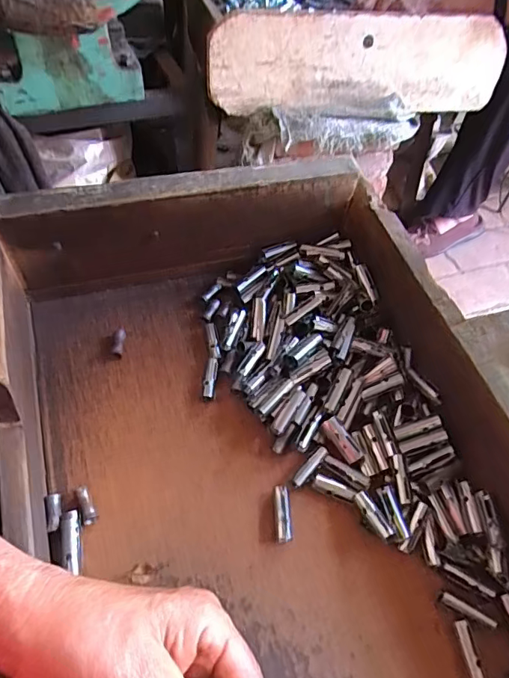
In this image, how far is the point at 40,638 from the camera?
0.214 metres

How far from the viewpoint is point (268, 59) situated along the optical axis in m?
0.746

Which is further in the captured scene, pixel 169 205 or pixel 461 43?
pixel 461 43

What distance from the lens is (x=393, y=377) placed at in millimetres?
402

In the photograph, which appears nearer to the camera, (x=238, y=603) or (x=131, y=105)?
(x=238, y=603)

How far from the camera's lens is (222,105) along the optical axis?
0.776 metres

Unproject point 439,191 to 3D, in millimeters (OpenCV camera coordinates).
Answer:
(413, -330, 1095)

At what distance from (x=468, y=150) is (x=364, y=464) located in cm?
87.0

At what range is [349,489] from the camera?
0.371 meters

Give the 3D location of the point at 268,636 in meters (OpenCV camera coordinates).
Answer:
(0.009, 0.191, 0.323)

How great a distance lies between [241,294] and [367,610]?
265 millimetres

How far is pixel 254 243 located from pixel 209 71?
0.425 m

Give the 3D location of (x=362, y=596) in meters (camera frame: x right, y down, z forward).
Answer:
(0.074, 0.175, 0.342)

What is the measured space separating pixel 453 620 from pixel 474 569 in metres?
0.038

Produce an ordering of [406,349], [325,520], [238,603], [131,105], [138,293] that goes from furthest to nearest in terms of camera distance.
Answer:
[131,105] > [138,293] > [406,349] > [325,520] > [238,603]

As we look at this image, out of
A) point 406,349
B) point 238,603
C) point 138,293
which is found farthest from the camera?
point 138,293

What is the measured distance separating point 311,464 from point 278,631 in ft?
0.364

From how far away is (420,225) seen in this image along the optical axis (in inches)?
46.68

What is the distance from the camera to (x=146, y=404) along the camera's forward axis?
0.404 meters

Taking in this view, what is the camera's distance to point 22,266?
0.407 m

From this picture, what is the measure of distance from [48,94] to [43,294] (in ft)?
1.409

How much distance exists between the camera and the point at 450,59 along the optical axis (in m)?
0.811
